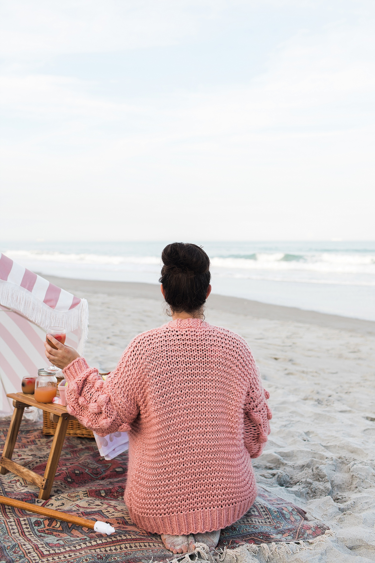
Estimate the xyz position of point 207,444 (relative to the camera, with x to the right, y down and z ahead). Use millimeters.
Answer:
(91, 756, 1848)

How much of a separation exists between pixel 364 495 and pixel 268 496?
61 cm

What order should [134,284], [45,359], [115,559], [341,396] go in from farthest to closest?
[134,284] → [341,396] → [45,359] → [115,559]

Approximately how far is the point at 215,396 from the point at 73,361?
722 mm

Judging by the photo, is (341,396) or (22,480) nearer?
(22,480)

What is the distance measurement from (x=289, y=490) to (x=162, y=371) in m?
1.49

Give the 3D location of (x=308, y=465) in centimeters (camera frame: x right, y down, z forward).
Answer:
(87, 133, 287)

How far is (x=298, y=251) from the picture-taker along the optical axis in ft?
107

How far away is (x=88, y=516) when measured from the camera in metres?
2.12

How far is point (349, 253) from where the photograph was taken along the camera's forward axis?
2973 cm

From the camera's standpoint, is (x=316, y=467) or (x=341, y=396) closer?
(x=316, y=467)

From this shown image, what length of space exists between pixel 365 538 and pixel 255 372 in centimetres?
104

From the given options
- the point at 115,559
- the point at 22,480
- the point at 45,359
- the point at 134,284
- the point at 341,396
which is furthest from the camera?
the point at 134,284

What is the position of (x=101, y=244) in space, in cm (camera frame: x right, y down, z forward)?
(-1126, -491, 5222)

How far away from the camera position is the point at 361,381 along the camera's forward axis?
15.8 feet

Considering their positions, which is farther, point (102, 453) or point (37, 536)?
point (102, 453)

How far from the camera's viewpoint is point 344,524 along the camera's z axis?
87.0 inches

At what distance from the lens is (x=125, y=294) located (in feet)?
38.9

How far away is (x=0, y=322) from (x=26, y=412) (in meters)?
0.90

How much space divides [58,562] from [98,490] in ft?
2.17

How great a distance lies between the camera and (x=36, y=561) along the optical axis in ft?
5.77

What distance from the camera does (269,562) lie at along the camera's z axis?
187 cm

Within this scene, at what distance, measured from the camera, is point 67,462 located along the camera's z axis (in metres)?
2.77
